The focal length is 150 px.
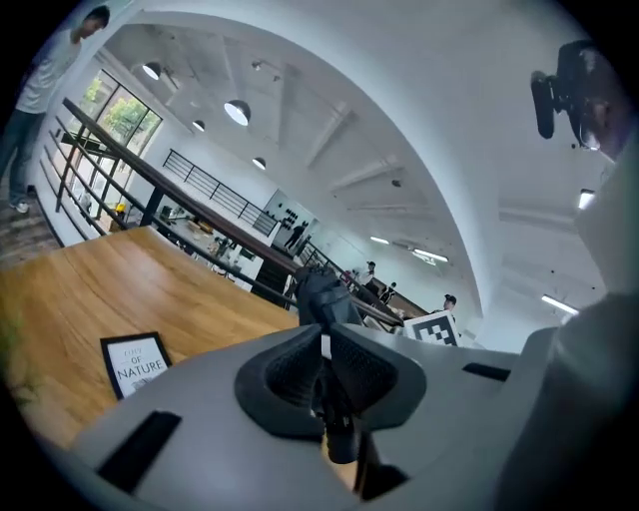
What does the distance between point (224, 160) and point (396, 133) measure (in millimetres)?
6782

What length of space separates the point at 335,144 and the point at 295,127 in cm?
136.3

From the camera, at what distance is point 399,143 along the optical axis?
0.930 meters

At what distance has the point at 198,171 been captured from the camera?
15.292 ft

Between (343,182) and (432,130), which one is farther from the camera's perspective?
(343,182)

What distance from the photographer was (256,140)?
4.758 m

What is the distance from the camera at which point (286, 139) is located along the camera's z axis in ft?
14.289

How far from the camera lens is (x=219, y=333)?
1.321ft

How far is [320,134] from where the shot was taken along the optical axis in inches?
132.30

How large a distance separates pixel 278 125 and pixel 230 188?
319.9 cm

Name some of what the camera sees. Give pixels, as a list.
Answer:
- umbrella [321, 297]

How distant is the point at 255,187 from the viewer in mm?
5795

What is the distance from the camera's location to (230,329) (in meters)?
0.449

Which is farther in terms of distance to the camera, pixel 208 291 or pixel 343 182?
pixel 343 182

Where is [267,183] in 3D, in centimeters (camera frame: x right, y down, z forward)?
(-233.2, -302.3, 595.2)

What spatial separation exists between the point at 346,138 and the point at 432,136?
8.923 ft

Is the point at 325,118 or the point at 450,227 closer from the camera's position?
the point at 450,227

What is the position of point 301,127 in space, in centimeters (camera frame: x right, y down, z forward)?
(-55.9, -351.0, 345.2)
